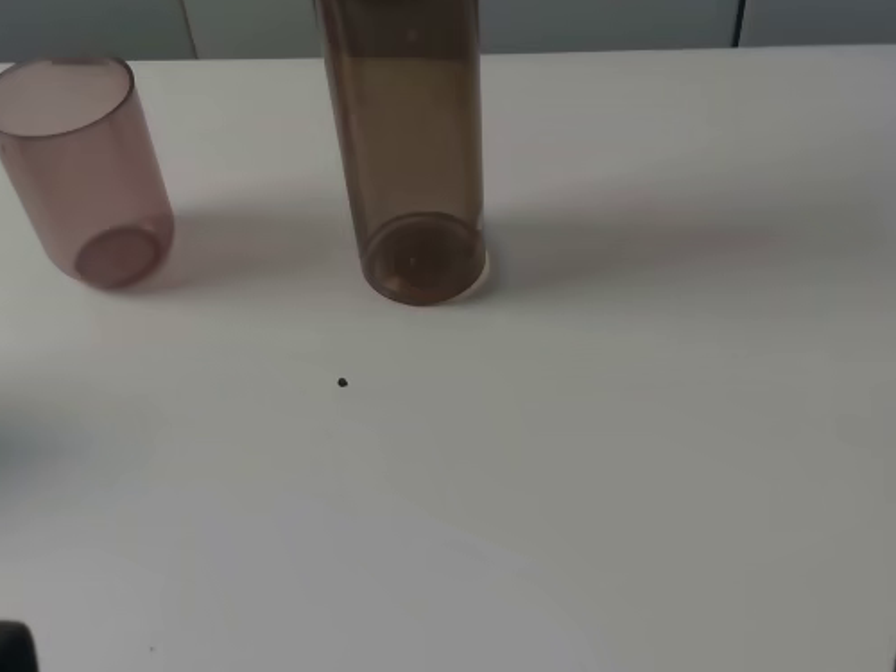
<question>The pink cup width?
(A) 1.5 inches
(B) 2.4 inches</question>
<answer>(B)</answer>
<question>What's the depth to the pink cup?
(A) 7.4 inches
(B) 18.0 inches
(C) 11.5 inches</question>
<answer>(B)</answer>
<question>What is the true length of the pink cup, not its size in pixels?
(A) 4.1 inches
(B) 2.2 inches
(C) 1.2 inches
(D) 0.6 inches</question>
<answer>(A)</answer>
